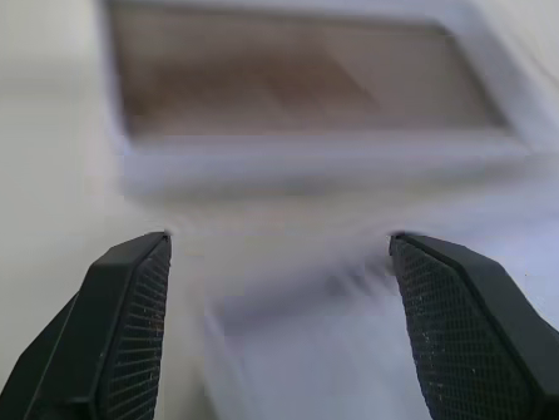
Depth reading at the spot at (420, 310)? The depth is 9.3 cm.
When you look at this picture and think about how far things are from the camera, which would you say is nearer, the spot at (419, 352) or the spot at (530, 355)? The spot at (530, 355), I think.
Depth of the spot at (481, 396) from the viewer? Close to 7.0 cm.
Depth reading at the spot at (34, 352)? Around 6.3 cm.
How far is the spot at (426, 326) from where the picture was taken? Approximately 9.0 cm.
